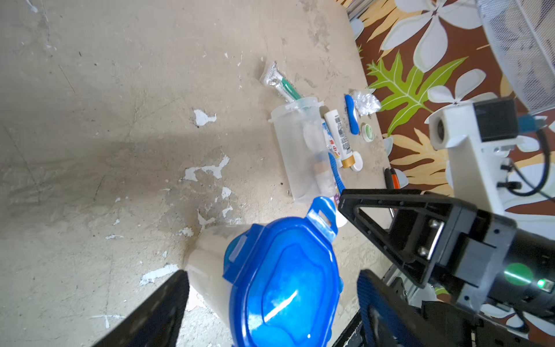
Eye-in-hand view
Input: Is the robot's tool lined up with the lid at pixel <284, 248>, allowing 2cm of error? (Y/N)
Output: Y
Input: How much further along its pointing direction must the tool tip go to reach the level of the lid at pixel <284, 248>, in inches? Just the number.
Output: 1.0
